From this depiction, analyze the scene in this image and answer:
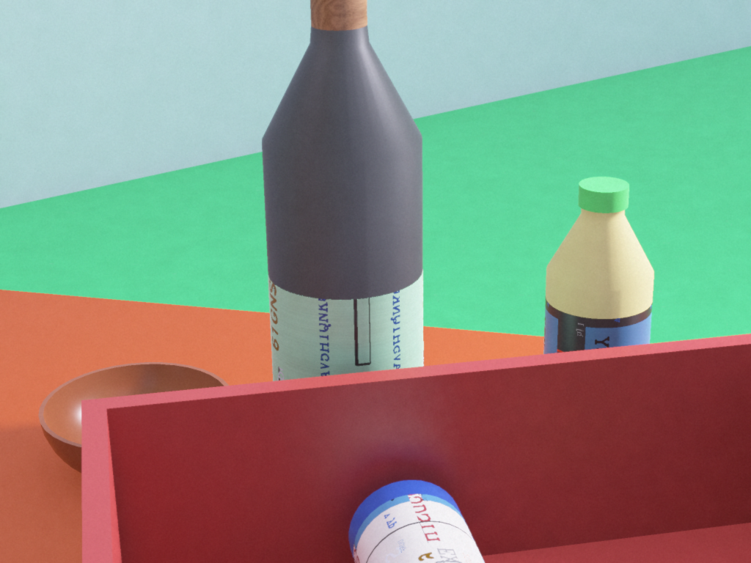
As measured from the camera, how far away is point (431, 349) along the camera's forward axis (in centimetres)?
106.6

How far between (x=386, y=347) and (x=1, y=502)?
0.273m

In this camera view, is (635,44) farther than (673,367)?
Yes

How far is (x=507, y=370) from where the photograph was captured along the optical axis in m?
0.760

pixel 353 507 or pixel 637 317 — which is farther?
pixel 637 317

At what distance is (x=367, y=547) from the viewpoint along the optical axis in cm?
72.7

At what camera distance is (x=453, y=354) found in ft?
3.469

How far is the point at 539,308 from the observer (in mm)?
2753

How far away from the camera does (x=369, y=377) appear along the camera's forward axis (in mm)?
752

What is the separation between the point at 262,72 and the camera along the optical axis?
3.676m

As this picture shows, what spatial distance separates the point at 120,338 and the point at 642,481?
0.459m

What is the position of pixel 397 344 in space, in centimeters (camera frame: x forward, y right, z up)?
(78.3, 1.2, -3.5)

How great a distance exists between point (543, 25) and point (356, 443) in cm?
358.8

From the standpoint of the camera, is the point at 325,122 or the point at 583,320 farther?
the point at 583,320

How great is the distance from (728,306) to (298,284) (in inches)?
83.20

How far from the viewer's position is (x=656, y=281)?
2868mm

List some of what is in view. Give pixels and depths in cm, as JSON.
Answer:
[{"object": "bottle", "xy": [343, 210], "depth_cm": 74.1}]

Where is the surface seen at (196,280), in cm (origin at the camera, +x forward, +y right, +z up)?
(291.5, -37.1, 0.2)
